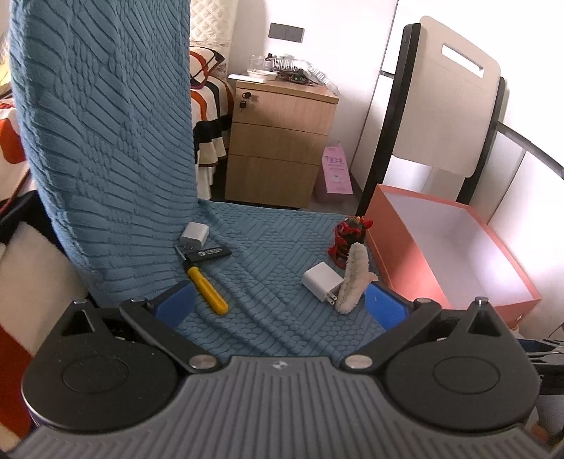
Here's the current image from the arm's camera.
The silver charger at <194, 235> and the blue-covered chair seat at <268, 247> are 14.0 cm apart.
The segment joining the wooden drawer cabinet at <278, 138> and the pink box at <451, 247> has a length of 78.2 cm.
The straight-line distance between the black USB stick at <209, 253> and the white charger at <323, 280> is 19.6 cm.
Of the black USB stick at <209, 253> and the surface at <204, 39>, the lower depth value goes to the black USB stick at <209, 253>.
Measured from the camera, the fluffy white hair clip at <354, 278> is 40.8 cm away.
